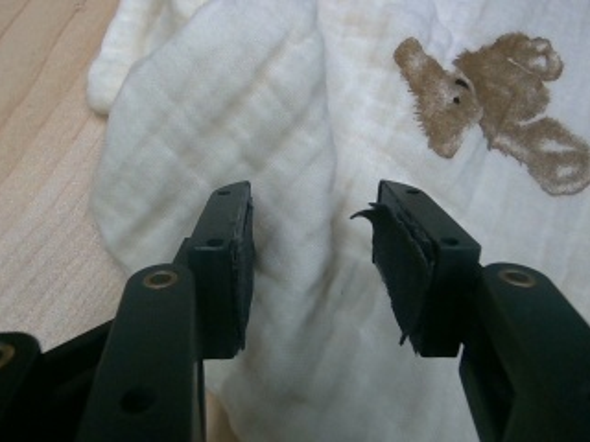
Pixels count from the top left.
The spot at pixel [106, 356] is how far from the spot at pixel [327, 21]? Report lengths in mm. 135
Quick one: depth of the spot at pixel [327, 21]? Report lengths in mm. 145
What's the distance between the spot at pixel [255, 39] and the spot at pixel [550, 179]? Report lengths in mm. 107
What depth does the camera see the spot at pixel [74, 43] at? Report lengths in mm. 128
